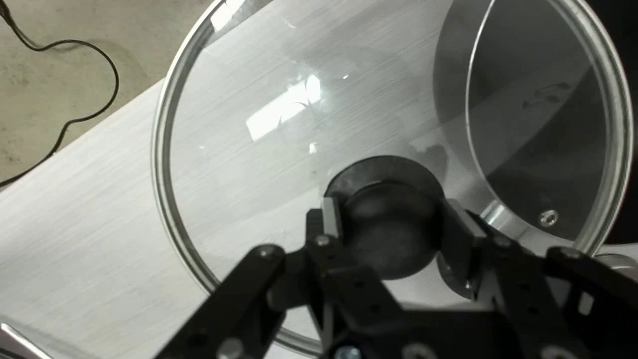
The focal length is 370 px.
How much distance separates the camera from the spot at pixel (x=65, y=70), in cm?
121.8 cm

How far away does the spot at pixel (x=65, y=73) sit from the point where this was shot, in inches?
48.1 in

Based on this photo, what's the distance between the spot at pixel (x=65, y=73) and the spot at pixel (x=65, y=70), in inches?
0.4 in

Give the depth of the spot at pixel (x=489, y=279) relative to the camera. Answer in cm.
11.1 cm

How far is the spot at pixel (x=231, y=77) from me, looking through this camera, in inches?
12.8 in

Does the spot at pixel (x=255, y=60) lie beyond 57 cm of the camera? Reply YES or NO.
NO

